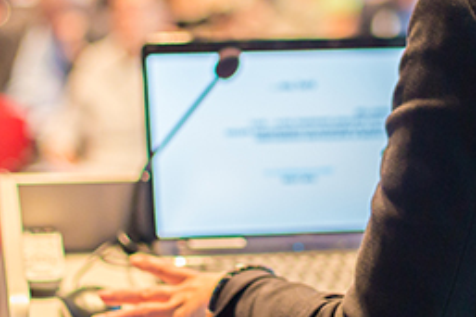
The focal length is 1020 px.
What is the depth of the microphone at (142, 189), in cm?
160.6
